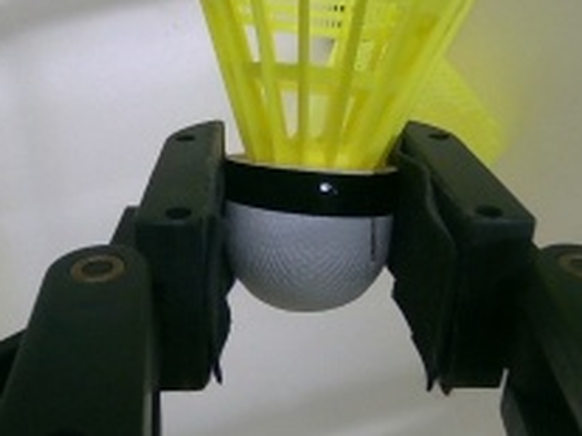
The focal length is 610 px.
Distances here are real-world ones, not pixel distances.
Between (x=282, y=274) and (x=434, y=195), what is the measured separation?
2.6 cm

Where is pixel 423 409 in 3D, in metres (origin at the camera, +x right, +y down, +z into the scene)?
(0.047, 0.068, 0.221)

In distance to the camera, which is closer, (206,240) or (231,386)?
(206,240)

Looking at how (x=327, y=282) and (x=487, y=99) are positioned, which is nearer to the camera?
(x=327, y=282)

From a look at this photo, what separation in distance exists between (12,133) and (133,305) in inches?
6.50

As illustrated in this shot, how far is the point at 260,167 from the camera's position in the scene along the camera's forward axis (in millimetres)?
94

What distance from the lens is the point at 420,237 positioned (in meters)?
0.09

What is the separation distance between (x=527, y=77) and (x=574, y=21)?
32 mm

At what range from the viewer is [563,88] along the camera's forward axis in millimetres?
240

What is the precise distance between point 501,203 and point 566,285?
0.60 inches

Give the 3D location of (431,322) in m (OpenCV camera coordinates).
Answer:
(0.019, 0.014, 0.086)

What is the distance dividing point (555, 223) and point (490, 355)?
167 millimetres

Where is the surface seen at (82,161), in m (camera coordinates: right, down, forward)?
(-0.073, -0.020, 0.210)

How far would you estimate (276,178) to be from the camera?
0.09 metres

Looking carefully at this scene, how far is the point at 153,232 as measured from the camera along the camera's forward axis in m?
0.08

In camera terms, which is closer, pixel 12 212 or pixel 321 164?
pixel 321 164

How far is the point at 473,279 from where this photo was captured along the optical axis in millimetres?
80

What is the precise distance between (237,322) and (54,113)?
9.8 cm

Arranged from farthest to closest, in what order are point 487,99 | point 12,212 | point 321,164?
point 487,99
point 12,212
point 321,164

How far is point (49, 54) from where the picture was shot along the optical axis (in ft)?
0.69

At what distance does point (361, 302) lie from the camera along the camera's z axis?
221 mm

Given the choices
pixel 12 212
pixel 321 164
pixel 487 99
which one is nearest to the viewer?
pixel 321 164

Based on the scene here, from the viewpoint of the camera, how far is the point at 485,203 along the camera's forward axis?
8.4 cm
